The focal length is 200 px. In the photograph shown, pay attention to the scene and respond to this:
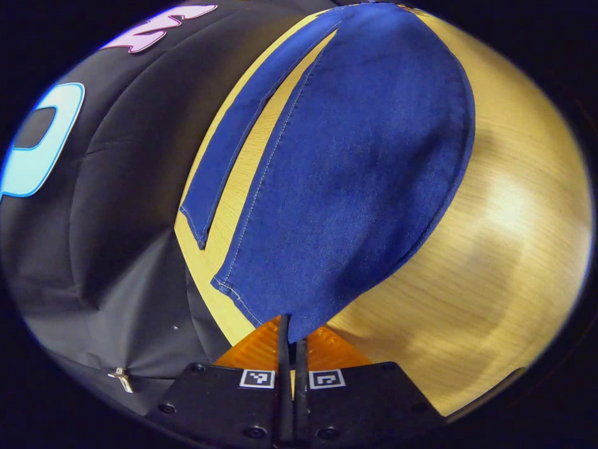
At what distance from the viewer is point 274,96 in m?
0.248

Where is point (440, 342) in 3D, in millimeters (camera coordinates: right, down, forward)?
(74, 68, 65)

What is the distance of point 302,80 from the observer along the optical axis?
7.34 inches

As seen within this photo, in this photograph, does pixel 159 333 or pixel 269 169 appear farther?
pixel 159 333

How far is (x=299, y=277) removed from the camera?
0.137m

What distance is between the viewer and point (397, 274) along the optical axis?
0.094 meters

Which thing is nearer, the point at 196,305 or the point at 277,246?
the point at 277,246

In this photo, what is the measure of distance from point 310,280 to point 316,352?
5.8 cm

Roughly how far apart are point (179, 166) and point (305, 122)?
436mm

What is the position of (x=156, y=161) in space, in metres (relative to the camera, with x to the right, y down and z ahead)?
(-0.359, -0.184, 0.385)

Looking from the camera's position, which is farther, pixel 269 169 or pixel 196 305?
pixel 196 305

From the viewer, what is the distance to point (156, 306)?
419 millimetres

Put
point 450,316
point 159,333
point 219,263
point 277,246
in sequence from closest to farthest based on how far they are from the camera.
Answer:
point 450,316 < point 277,246 < point 219,263 < point 159,333

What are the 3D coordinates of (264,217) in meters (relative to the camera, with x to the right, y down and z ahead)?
(-0.032, -0.008, 0.181)

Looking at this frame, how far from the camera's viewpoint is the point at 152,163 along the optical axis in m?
0.380

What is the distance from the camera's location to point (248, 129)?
27.1 centimetres

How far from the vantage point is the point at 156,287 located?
0.443m

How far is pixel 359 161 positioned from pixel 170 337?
0.643 metres

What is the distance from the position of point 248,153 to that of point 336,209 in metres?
0.187

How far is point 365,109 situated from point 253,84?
33.4 cm

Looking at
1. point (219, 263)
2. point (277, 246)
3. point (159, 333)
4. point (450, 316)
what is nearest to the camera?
point (450, 316)

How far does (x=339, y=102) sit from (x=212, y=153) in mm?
306

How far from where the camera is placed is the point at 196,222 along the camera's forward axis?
0.343 metres
